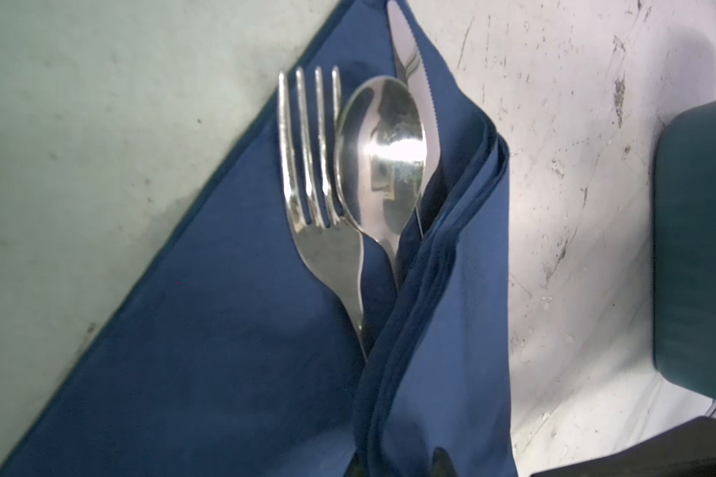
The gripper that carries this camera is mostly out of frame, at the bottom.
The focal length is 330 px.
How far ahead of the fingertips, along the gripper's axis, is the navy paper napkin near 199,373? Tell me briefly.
Roughly 0.8 cm ahead of the tips.

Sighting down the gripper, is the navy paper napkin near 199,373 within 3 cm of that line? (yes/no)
No.

